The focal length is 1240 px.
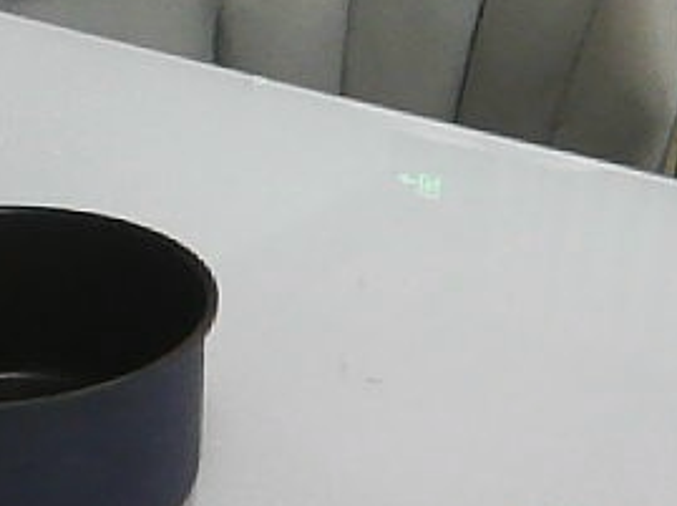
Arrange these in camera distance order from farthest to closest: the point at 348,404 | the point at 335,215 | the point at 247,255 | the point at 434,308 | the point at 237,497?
the point at 335,215 → the point at 247,255 → the point at 434,308 → the point at 348,404 → the point at 237,497

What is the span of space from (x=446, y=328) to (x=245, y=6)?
67.0cm

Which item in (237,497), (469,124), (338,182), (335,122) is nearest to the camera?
(237,497)

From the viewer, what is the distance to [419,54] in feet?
4.222

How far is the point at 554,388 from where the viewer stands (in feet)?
2.021

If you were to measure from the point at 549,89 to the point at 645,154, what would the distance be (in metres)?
0.154

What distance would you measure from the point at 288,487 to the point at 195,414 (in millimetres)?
60

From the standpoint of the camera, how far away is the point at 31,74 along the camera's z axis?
1025 mm

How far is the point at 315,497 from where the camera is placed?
1.690ft

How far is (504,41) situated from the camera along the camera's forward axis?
4.105ft

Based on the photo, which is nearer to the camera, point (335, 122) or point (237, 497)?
point (237, 497)

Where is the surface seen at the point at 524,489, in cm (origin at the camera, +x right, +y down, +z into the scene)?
(8.1, 10.3, 53.3)

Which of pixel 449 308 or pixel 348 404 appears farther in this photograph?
pixel 449 308

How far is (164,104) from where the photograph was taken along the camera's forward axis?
983 mm

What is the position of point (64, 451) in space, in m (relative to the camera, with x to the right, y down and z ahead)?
(-0.094, 0.068, 0.425)

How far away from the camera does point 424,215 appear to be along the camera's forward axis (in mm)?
811

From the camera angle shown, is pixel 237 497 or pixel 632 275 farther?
pixel 632 275

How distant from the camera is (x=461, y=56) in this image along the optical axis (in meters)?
1.283

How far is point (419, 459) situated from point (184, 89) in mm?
547

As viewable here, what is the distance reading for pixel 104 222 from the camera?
0.556 m

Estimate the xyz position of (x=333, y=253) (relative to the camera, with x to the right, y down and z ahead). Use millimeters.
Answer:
(-3, 0, 748)

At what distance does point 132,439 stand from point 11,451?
0.044 m

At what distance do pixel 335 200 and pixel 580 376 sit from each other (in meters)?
0.255
